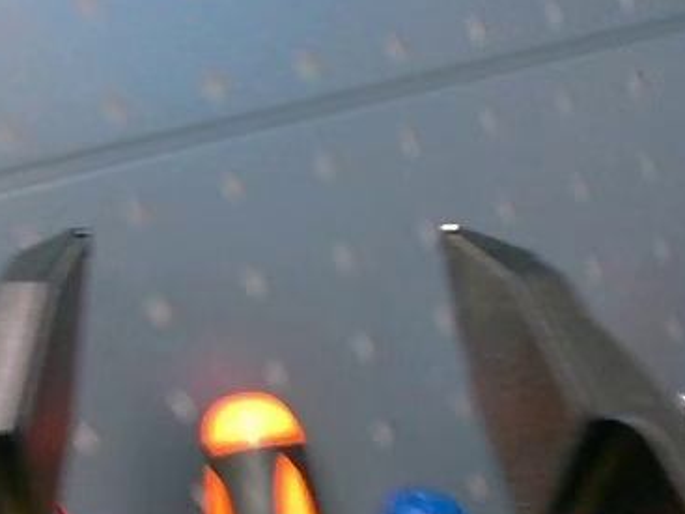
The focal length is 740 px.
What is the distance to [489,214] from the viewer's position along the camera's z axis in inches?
7.90

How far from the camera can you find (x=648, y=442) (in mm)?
86

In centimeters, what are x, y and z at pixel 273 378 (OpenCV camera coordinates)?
(-1.7, 3.0, 18.0)

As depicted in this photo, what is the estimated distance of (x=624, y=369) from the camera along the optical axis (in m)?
0.094

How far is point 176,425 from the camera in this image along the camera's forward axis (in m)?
0.173

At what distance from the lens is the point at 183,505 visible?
17.6 cm

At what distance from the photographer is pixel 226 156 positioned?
0.178 metres

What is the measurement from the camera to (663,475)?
85 millimetres

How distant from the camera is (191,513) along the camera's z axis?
6.98 inches

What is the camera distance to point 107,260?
16.7 cm
